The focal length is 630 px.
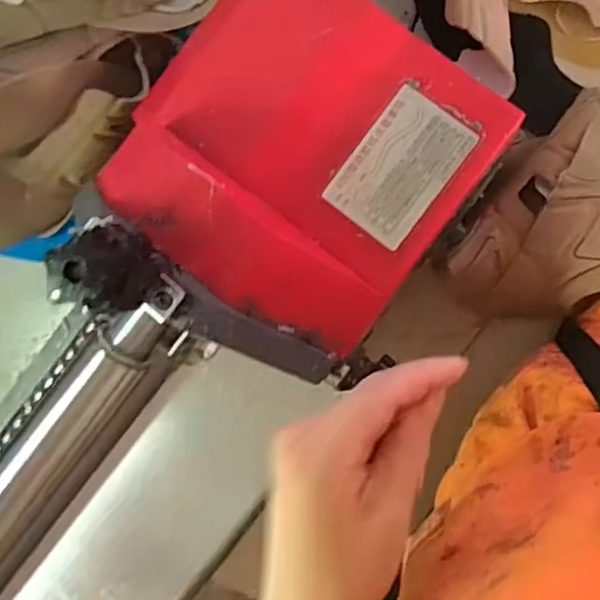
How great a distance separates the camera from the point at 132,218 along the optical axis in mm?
392

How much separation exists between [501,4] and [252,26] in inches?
9.84

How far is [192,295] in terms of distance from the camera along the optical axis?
1.201 ft

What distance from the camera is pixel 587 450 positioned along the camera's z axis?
0.325 meters

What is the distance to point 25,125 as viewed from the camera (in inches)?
19.18

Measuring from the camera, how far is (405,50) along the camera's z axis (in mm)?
395

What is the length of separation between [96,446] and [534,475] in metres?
0.288

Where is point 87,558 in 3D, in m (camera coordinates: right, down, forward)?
(-0.134, 0.163, 0.485)

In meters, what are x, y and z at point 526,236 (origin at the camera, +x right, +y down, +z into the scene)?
(0.190, -0.054, 0.495)

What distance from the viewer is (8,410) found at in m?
0.556

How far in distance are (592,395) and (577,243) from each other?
13.6 cm

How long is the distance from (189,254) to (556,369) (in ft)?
0.888

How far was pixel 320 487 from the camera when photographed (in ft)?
0.878

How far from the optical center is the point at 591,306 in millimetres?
499

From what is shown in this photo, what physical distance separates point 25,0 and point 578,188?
0.456 meters

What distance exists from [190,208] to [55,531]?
0.253 meters

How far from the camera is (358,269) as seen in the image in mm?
421

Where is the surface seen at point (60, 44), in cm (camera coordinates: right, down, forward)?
(-18.4, -20.5, 49.8)
